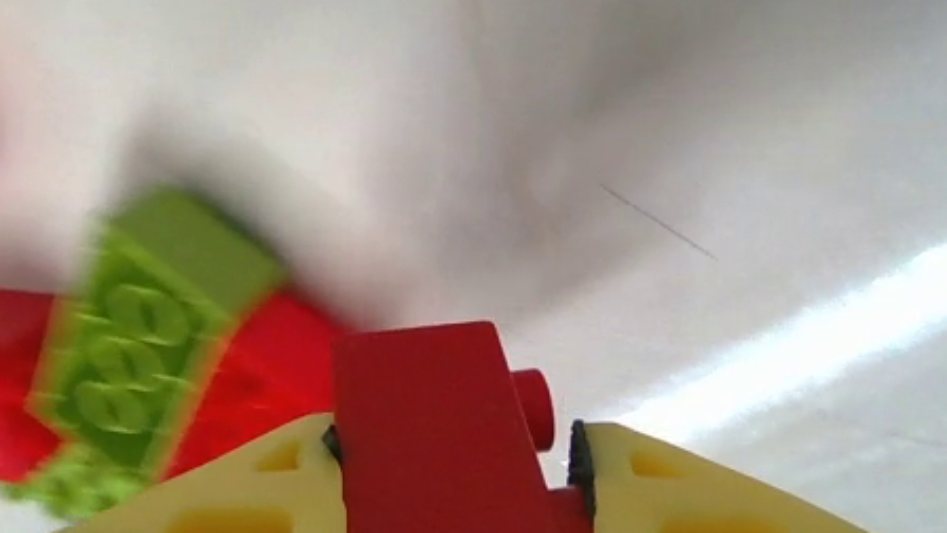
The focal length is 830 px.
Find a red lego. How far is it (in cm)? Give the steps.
Position in the image: (434, 479)
Edge pixels: (347, 514), (579, 494)
Size in the image = sqrt((579 - 347)^2 + (514 - 494)^2) = 233 px
Actual size: about 2.1 cm
Distance from the camera = focal length * actual size / size in the image = 830 * 2.1 / 233 = 7.5 cm
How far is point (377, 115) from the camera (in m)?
0.150
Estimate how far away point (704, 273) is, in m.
0.138
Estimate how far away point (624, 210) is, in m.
0.139
